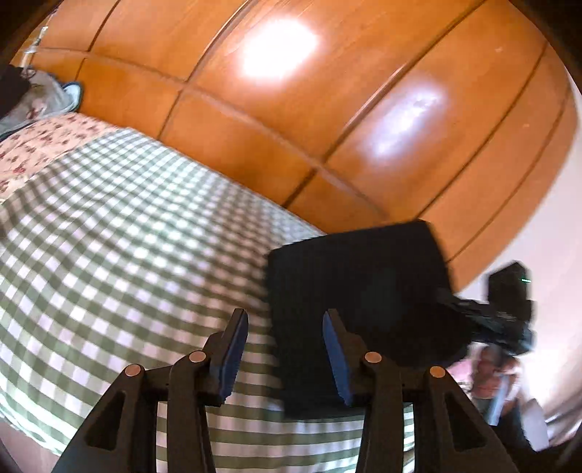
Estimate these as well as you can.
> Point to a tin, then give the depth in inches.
Tin not visible
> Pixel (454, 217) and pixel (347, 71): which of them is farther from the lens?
Pixel (454, 217)
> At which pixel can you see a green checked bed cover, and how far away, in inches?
(127, 237), 9.2 inches
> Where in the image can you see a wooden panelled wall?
(291, 91)
